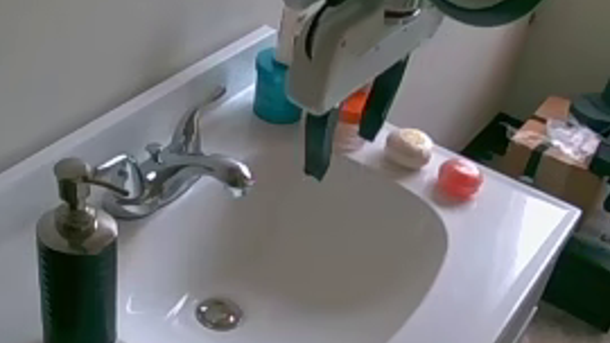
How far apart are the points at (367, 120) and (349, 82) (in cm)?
13.7
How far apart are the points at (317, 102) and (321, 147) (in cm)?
8.8
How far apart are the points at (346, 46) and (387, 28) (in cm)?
6.9
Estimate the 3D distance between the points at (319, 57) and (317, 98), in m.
0.034
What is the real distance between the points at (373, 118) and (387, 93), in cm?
3.2
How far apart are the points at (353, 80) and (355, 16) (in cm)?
6.1
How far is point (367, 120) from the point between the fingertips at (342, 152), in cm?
4.3
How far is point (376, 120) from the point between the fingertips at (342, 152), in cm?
4.6
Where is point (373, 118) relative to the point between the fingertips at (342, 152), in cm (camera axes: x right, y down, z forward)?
3.1, -3.4, 0.6
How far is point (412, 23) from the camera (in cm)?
78.2
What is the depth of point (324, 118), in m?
0.775
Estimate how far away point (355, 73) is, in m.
0.744
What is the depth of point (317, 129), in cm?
79.1
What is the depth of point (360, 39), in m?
0.716
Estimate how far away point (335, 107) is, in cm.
76.7
